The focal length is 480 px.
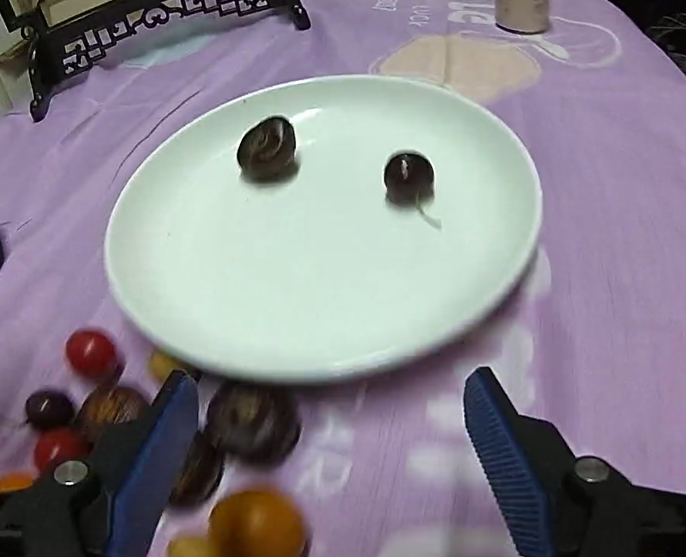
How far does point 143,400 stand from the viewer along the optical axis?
8.07 inches

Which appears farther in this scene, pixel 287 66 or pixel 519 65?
pixel 287 66

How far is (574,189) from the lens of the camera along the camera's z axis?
0.902 feet

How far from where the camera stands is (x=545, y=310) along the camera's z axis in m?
0.223

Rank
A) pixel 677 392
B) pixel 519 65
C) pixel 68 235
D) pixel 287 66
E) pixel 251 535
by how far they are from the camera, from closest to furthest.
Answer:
pixel 251 535, pixel 677 392, pixel 68 235, pixel 519 65, pixel 287 66

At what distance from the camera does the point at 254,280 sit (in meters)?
0.259

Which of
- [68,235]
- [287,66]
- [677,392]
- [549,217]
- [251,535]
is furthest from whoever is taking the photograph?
[287,66]

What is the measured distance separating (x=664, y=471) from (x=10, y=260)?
0.434 metres

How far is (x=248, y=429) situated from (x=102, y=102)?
46.7 centimetres

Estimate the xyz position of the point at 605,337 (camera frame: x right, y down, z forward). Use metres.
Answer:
(0.129, 0.030, 0.208)

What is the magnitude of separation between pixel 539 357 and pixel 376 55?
362 mm

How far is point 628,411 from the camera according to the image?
18.0 cm

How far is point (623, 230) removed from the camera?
0.248 meters

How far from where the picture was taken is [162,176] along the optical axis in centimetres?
30.8

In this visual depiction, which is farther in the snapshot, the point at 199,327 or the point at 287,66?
the point at 287,66

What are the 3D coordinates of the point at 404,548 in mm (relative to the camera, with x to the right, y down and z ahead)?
(24, 106, 164)

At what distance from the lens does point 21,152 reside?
0.445 m

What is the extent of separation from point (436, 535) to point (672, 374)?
13.5cm

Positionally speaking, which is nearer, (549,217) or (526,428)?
(526,428)

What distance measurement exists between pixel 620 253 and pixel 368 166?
17.1 cm

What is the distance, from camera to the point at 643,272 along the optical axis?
0.227m

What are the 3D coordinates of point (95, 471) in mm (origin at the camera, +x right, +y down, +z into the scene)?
(-46, 37, 75)

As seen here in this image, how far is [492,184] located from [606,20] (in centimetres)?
40.7
